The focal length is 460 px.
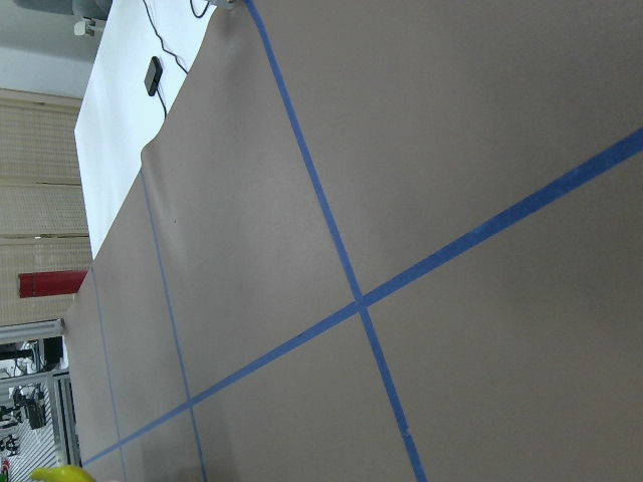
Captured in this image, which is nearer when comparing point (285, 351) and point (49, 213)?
point (285, 351)

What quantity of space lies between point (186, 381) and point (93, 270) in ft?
1.727

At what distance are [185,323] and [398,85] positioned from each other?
473 mm

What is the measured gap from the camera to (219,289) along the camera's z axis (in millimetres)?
582

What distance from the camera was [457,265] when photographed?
31.3 centimetres

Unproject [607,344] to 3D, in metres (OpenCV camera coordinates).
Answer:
(0.150, 0.055, 0.243)

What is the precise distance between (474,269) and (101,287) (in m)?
0.922

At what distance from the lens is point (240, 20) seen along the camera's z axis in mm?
519

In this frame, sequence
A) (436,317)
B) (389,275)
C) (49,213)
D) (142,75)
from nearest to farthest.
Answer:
(436,317)
(389,275)
(142,75)
(49,213)

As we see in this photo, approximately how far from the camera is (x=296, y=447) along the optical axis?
462 millimetres

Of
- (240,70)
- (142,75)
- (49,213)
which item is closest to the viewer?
(240,70)

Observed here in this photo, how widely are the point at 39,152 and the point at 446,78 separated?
2.327m

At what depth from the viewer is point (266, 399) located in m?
0.503

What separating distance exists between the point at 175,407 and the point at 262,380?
0.274 m

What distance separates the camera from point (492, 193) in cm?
29.1

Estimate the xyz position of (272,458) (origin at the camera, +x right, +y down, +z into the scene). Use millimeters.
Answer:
(-53, 235, 497)

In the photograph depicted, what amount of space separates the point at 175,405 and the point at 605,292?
2.089 ft

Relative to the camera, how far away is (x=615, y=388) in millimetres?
241

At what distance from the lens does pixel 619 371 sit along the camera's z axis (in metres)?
0.239

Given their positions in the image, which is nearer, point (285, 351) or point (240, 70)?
point (285, 351)

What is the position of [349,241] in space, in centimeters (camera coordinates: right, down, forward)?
(2.3, 0.2, 39.5)

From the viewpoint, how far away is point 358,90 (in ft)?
1.251
